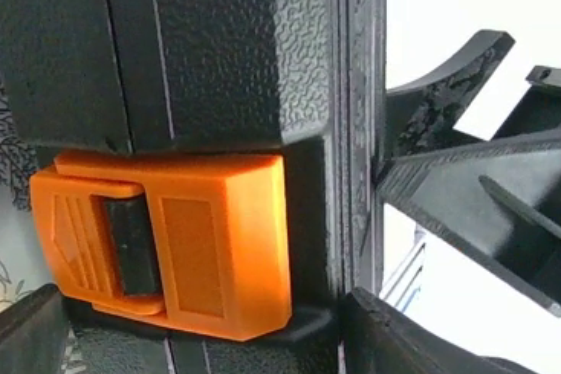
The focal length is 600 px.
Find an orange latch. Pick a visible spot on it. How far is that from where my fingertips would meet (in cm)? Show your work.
Where the fingertips would meet: at (202, 299), depth ~ 14.9 cm
Orange latch: at (216, 205), depth ~ 11.3 cm
Forward = object depth - fingertip depth = 11.3 - 14.9 = -3.6 cm
Right of the fingertips ~ 0.4 cm
Down from the fingertips ~ -2.2 cm
Total distance = sqrt(forward**2 + right**2 + down**2) = sqrt((-3.6)**2 + 0.4**2 + (-2.2)**2) = 4.2 cm
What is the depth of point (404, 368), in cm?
10.3
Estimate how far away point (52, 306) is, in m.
0.136
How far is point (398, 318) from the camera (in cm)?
11.9
